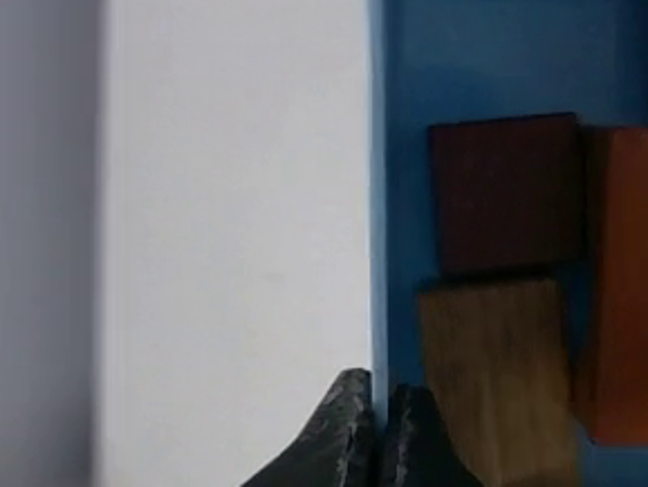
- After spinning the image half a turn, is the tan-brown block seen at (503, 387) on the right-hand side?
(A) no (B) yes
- A
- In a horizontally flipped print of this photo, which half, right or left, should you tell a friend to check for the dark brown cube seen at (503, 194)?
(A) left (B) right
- A
